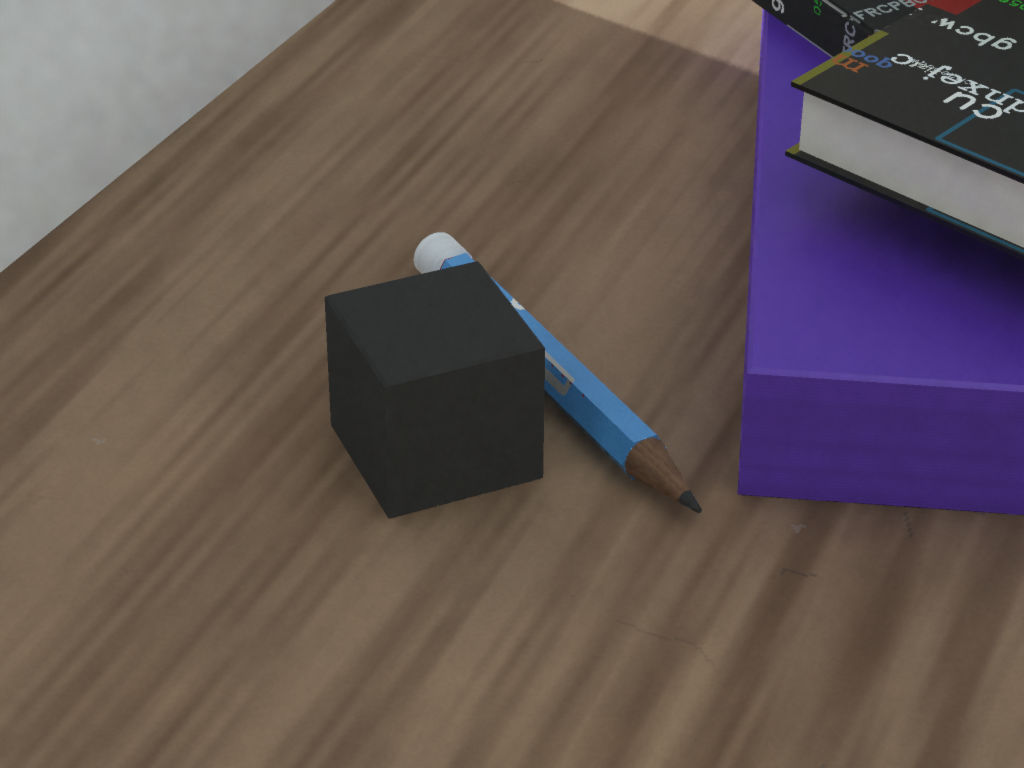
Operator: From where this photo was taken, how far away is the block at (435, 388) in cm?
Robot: Around 38.5 centimetres.
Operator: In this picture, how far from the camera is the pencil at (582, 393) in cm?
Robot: 41.2 centimetres.
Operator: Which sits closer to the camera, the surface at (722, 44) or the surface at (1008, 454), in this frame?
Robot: I'd say the surface at (1008, 454).
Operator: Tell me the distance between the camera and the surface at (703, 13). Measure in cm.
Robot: Close to 54.8 centimetres.
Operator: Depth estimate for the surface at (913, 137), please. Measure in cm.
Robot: Somewhere near 39.8 centimetres.
